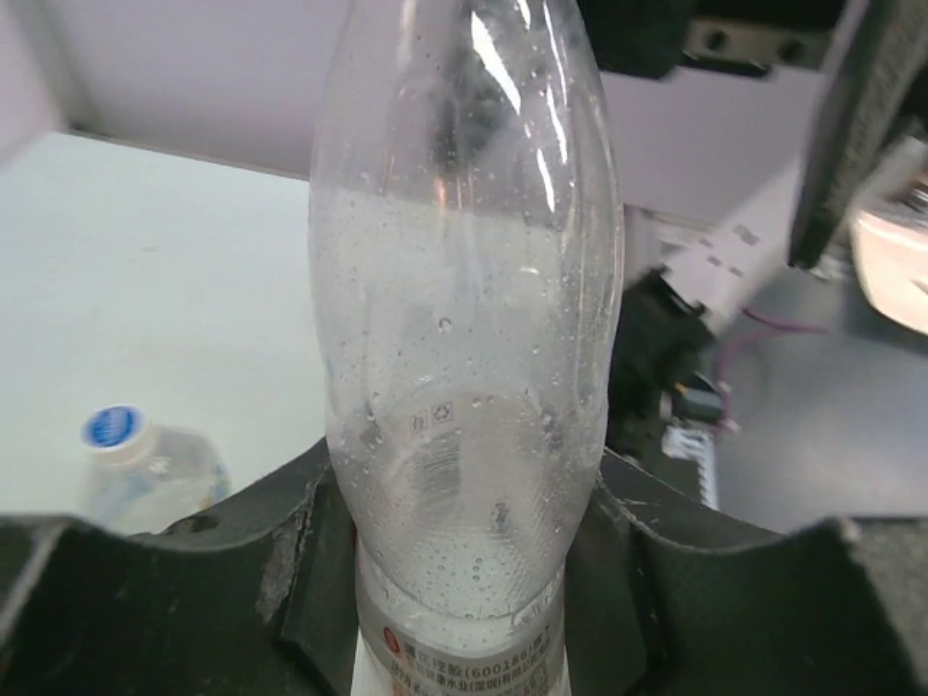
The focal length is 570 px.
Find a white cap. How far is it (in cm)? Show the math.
Location: (121, 435)
Edge pixels: (103, 409), (135, 461)
Size in pixels = sqrt((135 - 103)^2 + (461 - 409)^2) = 61 px
True size ≈ 3.2 cm
Depth = focal length * true size / size in pixels = 570 * 3.2 / 61 = 29.9 cm
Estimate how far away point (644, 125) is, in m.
0.668
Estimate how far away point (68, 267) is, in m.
0.601
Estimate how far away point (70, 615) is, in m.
0.039
